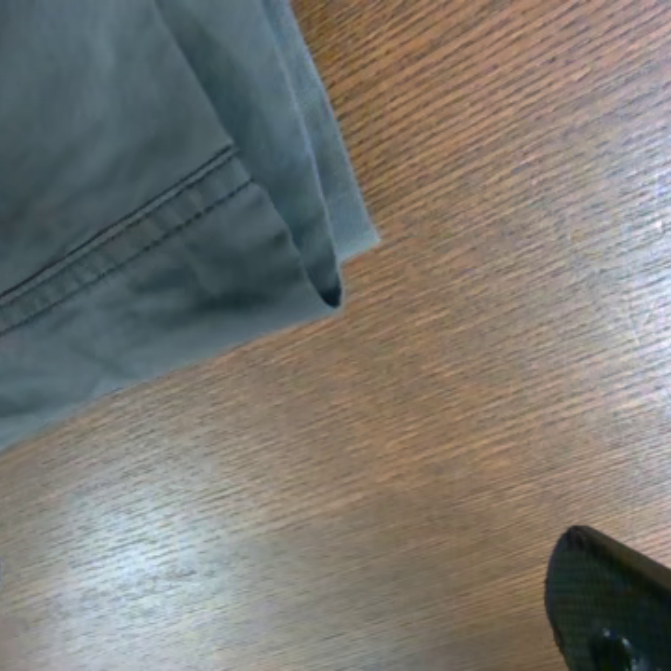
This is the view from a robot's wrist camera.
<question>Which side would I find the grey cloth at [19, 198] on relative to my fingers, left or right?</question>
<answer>left</answer>
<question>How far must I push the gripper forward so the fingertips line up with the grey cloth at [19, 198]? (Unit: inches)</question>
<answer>3.3 inches</answer>
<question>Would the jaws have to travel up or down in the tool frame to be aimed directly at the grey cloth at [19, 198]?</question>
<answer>up</answer>
